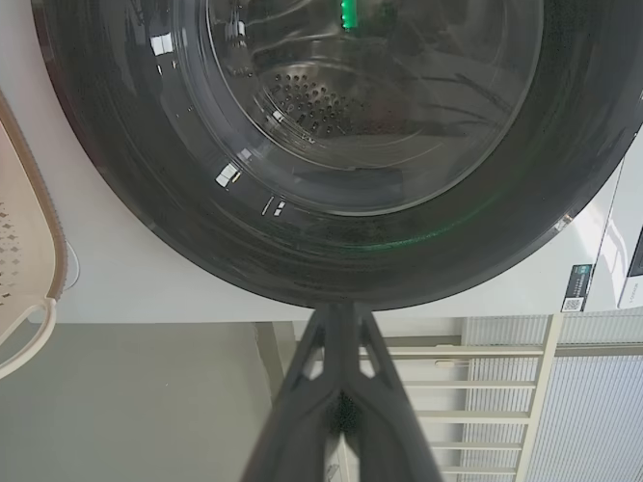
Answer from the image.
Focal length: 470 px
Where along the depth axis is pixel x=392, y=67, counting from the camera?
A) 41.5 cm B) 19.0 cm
A) 41.5 cm

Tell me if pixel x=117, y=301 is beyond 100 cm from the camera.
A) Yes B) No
B) No

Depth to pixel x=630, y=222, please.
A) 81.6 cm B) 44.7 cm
B) 44.7 cm

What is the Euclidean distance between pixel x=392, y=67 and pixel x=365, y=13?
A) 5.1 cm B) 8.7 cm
A) 5.1 cm

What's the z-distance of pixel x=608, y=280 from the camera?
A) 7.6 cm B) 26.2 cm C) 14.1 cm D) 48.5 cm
D) 48.5 cm

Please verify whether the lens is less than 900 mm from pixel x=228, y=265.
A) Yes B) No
A) Yes

